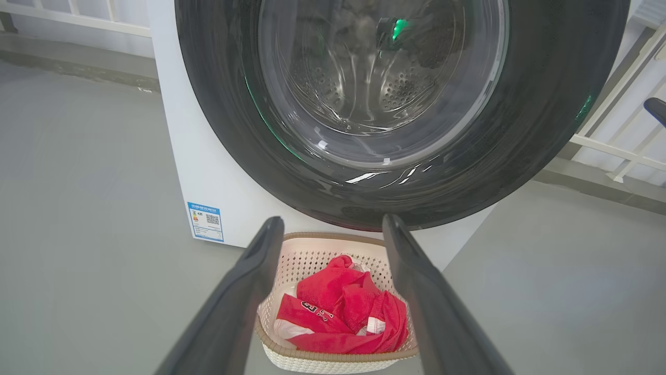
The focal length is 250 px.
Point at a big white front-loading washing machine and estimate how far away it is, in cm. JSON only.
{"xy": [359, 108], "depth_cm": 40.9}
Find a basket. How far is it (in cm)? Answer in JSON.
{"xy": [310, 249], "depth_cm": 50.6}
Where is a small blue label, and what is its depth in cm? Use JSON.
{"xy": [204, 215], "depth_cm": 52.1}
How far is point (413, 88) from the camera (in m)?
0.375
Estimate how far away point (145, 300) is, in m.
0.459
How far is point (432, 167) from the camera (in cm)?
38.3
